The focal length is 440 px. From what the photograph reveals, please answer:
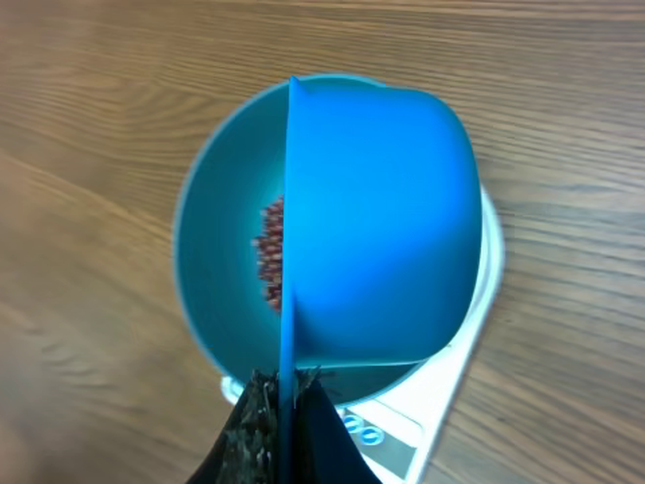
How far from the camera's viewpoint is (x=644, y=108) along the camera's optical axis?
254mm

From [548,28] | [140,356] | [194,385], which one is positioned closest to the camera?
[548,28]

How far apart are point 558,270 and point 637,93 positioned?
10.9 cm

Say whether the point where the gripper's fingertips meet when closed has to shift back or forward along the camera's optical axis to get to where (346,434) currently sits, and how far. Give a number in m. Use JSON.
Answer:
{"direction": "back", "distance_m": 0.027}

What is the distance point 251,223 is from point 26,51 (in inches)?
18.58

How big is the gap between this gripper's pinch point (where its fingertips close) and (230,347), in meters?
0.16

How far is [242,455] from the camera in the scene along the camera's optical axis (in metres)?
0.06

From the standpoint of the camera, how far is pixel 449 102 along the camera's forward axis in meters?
0.30

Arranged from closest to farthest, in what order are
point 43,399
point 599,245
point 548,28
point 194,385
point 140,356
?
1. point 599,245
2. point 548,28
3. point 194,385
4. point 140,356
5. point 43,399

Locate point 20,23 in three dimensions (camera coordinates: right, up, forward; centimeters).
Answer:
(-40.0, 29.0, 54.7)

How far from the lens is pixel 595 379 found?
24.9 centimetres

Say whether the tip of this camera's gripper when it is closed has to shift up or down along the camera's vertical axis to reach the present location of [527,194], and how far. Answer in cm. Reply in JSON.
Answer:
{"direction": "up", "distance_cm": 6.4}

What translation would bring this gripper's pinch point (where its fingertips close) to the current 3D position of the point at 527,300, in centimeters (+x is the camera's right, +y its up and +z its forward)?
(12.8, 0.0, 17.2)

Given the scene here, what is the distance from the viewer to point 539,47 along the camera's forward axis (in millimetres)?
280

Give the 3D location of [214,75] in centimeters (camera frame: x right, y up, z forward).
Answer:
(-9.9, 15.2, 39.2)

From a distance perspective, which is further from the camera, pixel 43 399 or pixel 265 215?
pixel 43 399

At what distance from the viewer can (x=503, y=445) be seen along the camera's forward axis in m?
0.26

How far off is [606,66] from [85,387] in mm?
499

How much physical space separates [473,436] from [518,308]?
3.25 inches

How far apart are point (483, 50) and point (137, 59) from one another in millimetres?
337

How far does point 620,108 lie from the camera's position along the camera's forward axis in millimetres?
259

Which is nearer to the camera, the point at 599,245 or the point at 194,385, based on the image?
the point at 599,245

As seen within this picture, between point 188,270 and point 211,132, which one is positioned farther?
point 211,132

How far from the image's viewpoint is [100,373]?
0.41 meters

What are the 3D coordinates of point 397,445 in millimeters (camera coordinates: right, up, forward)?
(45, -125, 271)

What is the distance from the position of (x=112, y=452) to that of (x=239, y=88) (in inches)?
14.01

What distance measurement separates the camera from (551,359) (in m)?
0.26
